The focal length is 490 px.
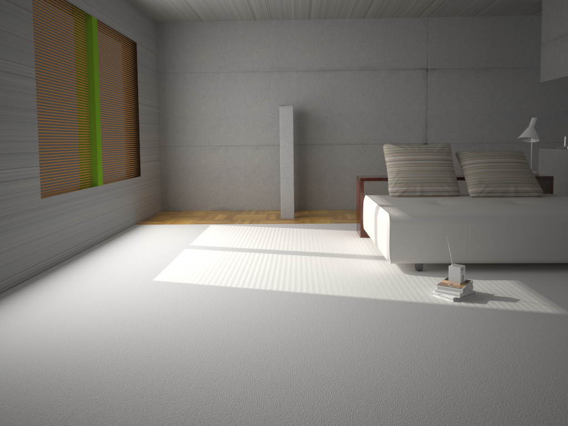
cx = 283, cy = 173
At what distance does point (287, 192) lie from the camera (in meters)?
7.29

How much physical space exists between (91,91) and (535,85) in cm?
676

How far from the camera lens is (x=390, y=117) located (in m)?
8.11

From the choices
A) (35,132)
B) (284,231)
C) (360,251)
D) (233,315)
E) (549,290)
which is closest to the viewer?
(233,315)

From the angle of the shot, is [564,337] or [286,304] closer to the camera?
[564,337]

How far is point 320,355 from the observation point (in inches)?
105

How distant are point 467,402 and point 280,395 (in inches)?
32.7

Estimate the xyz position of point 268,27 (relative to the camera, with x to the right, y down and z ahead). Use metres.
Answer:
(-0.26, -2.41, 8.07)

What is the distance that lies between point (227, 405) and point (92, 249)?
371 centimetres

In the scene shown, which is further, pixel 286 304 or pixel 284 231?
pixel 284 231

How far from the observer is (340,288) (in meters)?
3.85

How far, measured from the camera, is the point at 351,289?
382cm

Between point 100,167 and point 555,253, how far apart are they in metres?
4.80

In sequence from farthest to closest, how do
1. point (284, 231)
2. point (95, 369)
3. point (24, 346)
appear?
point (284, 231) > point (24, 346) > point (95, 369)

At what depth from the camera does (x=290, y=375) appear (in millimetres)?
2439

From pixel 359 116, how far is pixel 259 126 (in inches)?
65.9

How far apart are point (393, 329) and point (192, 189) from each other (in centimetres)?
576

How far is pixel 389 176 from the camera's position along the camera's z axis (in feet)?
18.4

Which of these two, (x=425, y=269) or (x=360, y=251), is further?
(x=360, y=251)

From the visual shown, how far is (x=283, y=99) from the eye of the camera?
8141mm

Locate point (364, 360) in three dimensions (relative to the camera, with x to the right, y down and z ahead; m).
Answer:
(0.42, 0.99, 2.59)

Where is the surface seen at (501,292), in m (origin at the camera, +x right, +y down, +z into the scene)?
(1.65, 0.90, 3.72)

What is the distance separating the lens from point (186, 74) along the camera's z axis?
26.8 ft
